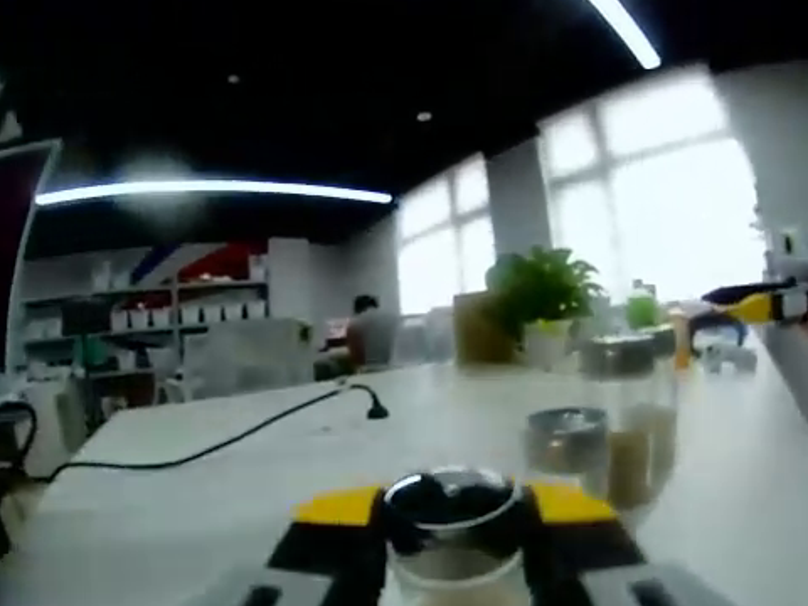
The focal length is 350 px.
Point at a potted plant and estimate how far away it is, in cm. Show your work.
Pixel: (542, 288)
Opposite edges: (509, 336), (570, 251)
Size in the image = sqrt((570 - 509)^2 + (336 - 251)^2) = 105 px
Physical size ≈ 33.5 cm
Depth = focal length * physical size / size in the image = 350 * 33.5 / 105 = 111.7 cm
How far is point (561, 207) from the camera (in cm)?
276.0
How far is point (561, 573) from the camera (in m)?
0.063
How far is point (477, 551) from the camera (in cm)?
8.3
